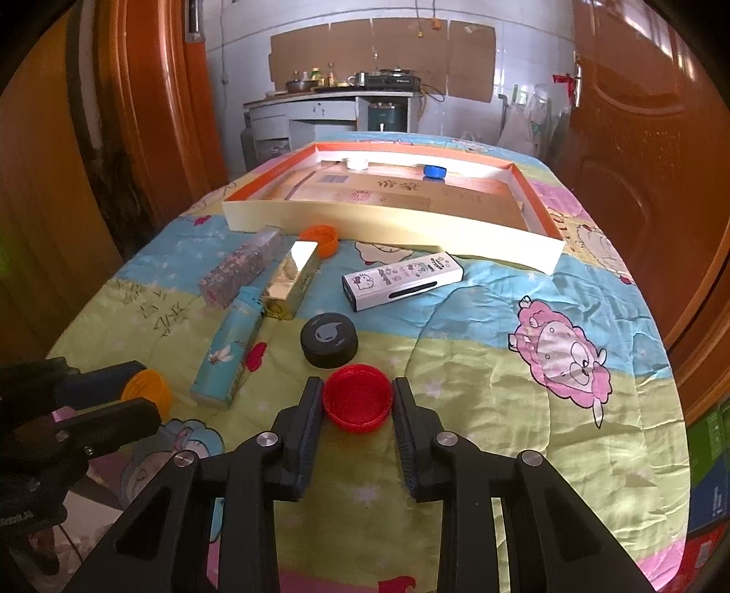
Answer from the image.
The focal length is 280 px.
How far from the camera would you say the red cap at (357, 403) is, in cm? The depth is 11.9 centimeters.
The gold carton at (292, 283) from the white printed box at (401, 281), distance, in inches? Estimated: 2.6 inches.
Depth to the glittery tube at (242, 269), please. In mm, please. About 185 millimeters from the camera.
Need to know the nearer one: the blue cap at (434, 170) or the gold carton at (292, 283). The gold carton is nearer.
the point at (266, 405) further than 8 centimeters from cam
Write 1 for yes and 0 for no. 1
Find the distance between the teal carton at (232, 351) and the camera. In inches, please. About 5.5 inches.
